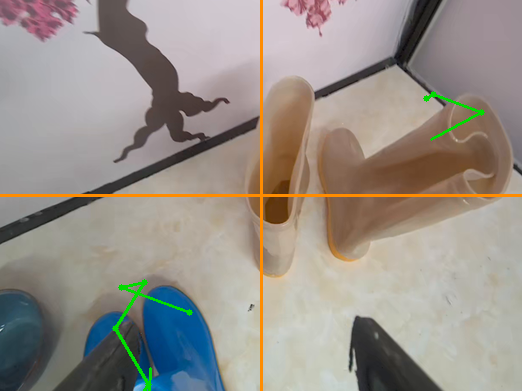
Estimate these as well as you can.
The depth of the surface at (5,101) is 358 mm.
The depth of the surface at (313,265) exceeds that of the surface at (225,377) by 76 mm.
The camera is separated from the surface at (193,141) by 606 mm.
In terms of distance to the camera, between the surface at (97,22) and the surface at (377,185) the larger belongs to the surface at (377,185).
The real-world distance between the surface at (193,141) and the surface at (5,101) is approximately 320 mm.
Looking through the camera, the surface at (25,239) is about 482 mm away.
